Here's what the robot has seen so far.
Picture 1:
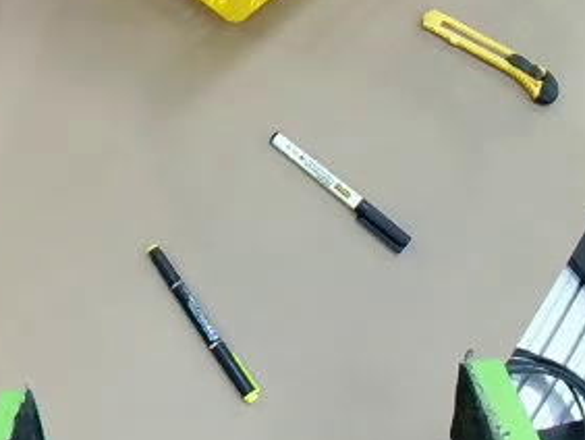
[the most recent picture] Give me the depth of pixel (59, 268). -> ~0.528 m
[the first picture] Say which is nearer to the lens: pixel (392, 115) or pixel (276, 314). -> pixel (276, 314)
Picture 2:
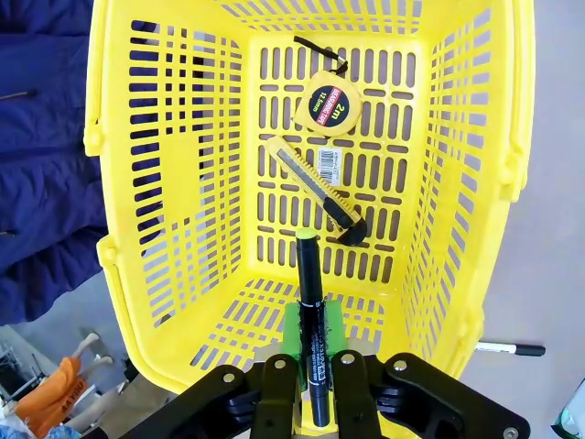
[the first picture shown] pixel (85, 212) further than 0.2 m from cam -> yep
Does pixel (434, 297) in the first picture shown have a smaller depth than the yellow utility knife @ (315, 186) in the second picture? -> nope
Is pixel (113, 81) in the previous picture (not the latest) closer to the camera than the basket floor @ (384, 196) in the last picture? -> nope
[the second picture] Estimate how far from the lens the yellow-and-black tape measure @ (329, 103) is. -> ~0.299 m
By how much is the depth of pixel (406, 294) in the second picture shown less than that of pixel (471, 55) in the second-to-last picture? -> 0.365 m
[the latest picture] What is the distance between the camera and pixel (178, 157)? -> ~0.269 m
